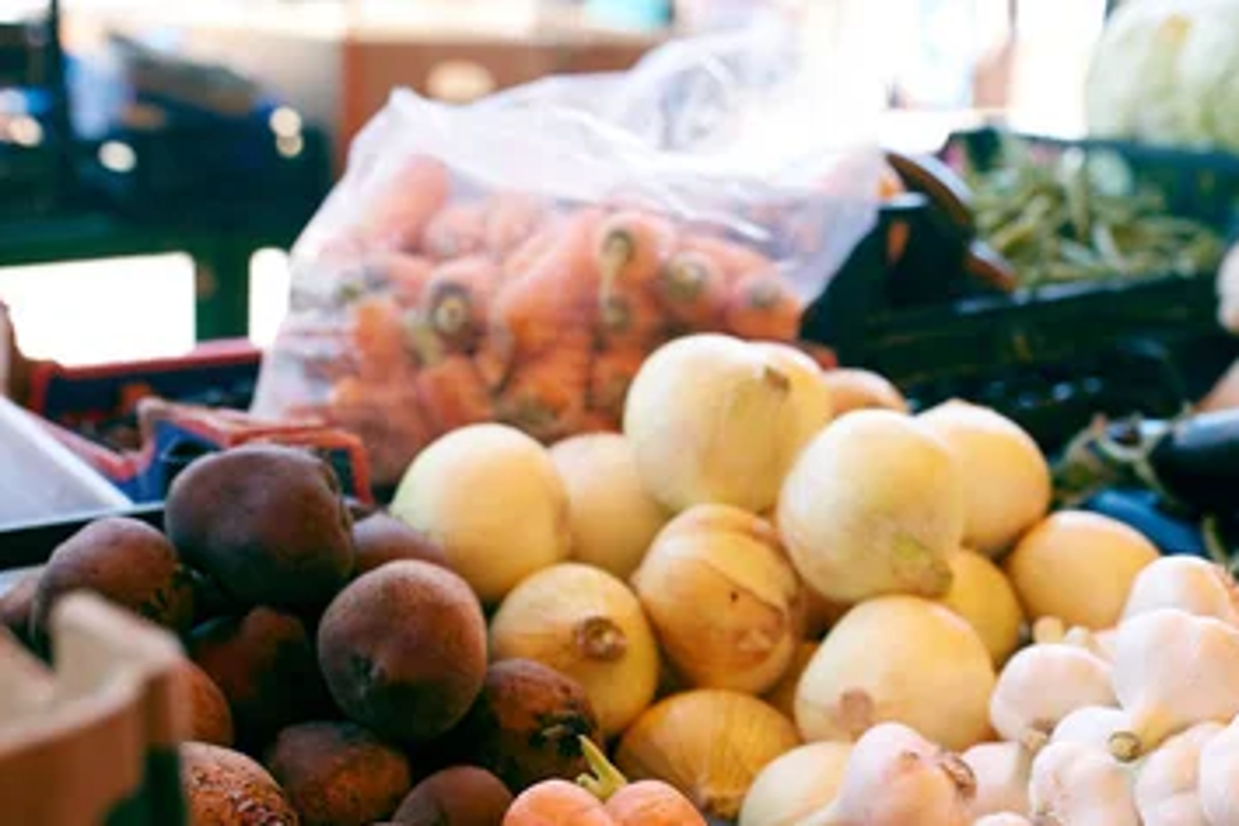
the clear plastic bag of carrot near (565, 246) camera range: 1.69 m
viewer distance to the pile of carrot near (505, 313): 1.67 m
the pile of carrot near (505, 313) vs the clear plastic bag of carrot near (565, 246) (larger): the clear plastic bag of carrot
